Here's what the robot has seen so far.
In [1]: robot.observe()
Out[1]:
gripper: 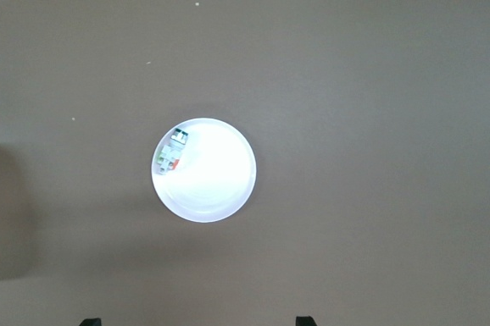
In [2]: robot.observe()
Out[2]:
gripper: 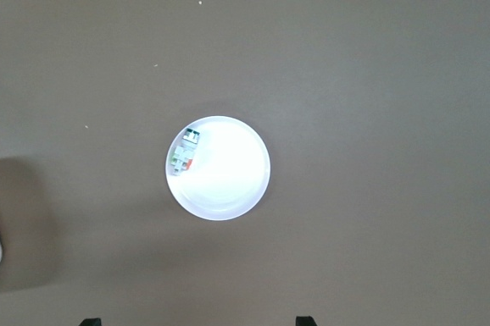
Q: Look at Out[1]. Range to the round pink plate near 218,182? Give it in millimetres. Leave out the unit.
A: 597
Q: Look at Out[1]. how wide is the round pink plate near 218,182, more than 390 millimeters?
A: No
